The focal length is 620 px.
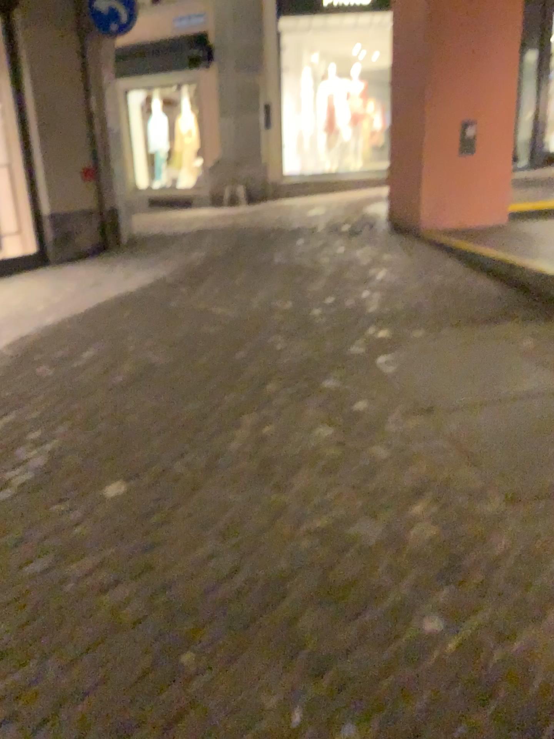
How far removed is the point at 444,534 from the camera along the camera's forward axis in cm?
200

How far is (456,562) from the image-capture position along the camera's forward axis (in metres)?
1.87

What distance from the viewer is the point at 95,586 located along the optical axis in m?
1.91

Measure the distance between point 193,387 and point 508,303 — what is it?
7.17ft

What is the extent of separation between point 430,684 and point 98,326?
12.3 feet

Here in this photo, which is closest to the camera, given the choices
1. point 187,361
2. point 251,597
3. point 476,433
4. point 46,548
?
point 251,597

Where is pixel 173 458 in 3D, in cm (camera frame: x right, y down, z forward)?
(-44, 41, 263)

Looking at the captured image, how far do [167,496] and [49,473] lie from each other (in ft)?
2.03

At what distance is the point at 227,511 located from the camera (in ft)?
7.34

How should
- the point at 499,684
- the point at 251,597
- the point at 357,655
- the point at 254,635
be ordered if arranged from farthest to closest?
the point at 251,597 → the point at 254,635 → the point at 357,655 → the point at 499,684

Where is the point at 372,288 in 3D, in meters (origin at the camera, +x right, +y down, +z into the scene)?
(0.73, -0.55, 4.73)

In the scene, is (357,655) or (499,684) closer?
(499,684)

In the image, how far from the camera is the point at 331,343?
12.3 ft

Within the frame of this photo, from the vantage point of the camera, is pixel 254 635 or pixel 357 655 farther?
pixel 254 635

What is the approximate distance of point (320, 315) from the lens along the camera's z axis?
429 centimetres

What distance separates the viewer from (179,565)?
1.97 metres

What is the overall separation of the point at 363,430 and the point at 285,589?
103cm

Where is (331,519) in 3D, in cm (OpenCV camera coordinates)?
(19, 54, 213)

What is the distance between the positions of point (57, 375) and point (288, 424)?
1.67 meters

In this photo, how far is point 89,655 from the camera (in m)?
1.66

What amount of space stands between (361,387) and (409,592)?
1.47 m

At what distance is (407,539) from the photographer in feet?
6.54

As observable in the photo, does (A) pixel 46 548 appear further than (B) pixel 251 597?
Yes
